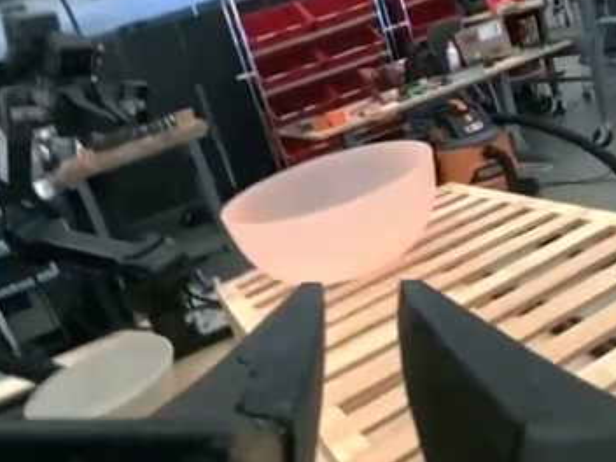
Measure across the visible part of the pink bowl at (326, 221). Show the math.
Actual size ≈ 14.7 cm
Edges: (239, 246), (434, 190)
Size in the image = √((434 - 239)² + (246 - 190)²) = 203 px
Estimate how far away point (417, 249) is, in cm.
41.7
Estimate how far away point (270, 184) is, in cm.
48.6
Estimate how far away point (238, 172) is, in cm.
420.3
